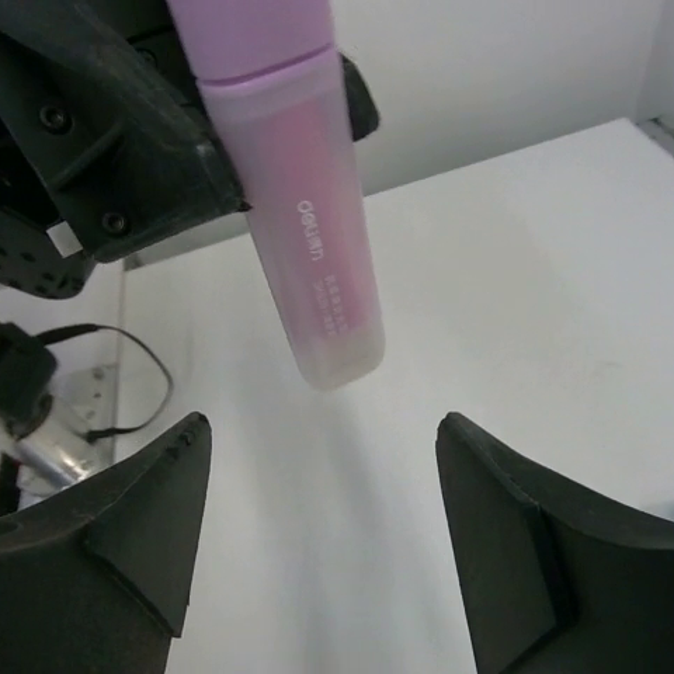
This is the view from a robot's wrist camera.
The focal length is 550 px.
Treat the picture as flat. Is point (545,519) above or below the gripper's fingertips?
below
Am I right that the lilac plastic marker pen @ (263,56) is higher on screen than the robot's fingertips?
yes
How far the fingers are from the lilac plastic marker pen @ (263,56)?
0.09 metres
